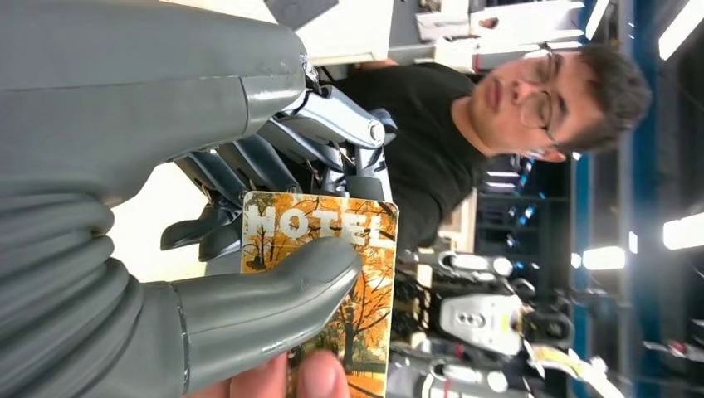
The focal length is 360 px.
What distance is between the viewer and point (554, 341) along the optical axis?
5.553 feet

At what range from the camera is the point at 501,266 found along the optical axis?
5.994ft

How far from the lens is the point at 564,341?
5.550 ft

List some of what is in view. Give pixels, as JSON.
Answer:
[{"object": "room key card", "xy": [374, 278]}]
